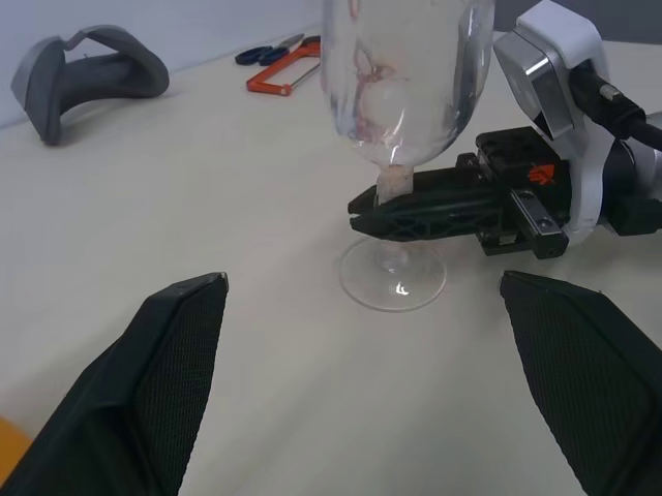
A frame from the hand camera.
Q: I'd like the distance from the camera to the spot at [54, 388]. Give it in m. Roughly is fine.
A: Somewhere near 0.21 m.
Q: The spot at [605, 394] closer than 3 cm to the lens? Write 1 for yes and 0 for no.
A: 0
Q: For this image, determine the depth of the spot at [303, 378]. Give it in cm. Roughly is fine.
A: Somewhere near 20 cm.
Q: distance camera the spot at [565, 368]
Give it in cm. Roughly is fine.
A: Roughly 8 cm from the viewpoint.
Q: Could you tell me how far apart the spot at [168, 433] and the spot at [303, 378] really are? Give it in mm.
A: 136 mm or so.
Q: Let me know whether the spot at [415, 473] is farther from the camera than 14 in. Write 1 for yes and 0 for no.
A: 0
